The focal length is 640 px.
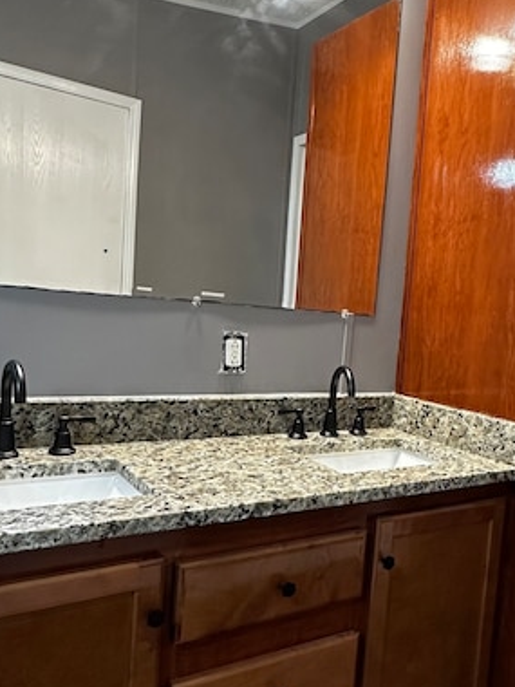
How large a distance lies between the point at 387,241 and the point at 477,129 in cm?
43

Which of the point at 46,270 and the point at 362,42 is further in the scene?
the point at 362,42

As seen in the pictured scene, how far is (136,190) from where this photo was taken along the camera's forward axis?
5.54ft

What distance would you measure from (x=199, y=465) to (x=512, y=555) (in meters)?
0.91

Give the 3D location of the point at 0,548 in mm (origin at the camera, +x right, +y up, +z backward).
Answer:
(-391, -323, -1042)

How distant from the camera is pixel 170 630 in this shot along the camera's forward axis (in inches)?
48.3

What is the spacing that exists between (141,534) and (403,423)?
1.14m

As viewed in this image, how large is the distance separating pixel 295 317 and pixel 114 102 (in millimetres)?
747

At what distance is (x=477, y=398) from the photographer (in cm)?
180

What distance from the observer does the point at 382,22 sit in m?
2.00

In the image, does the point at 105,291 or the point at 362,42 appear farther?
the point at 362,42

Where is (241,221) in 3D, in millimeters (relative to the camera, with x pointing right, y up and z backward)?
(-33, 338, -1832)

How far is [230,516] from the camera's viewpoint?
1224mm

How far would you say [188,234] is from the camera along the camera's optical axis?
69.6 inches

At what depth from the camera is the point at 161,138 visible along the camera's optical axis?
172cm

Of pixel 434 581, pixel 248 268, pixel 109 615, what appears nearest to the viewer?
pixel 109 615

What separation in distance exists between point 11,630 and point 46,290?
0.80 meters

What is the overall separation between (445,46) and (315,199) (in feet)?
2.10

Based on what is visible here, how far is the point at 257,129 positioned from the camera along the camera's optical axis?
185cm

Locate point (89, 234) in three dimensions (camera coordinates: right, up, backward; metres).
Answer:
(-0.40, 0.26, -1.65)

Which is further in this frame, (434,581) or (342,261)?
(342,261)

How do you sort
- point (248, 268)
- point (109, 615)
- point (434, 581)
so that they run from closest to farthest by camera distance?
point (109, 615)
point (434, 581)
point (248, 268)

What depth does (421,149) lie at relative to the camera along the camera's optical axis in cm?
205
